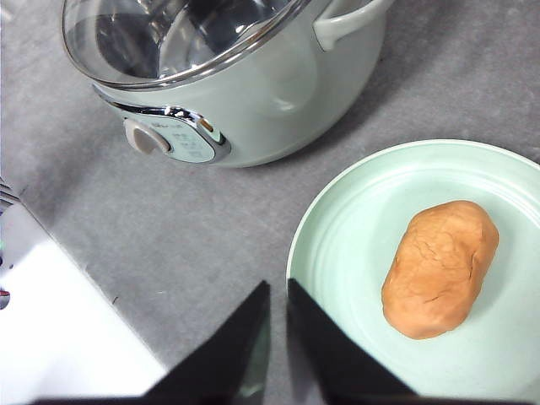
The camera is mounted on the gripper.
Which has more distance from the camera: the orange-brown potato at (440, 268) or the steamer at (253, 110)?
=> The more distant is the steamer.
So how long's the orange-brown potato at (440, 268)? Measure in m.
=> 0.088 m.
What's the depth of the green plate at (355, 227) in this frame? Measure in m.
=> Close to 0.298 m.
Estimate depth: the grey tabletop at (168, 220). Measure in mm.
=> Approximately 374 mm.
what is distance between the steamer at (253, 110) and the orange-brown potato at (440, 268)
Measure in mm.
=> It comes to 157 mm.
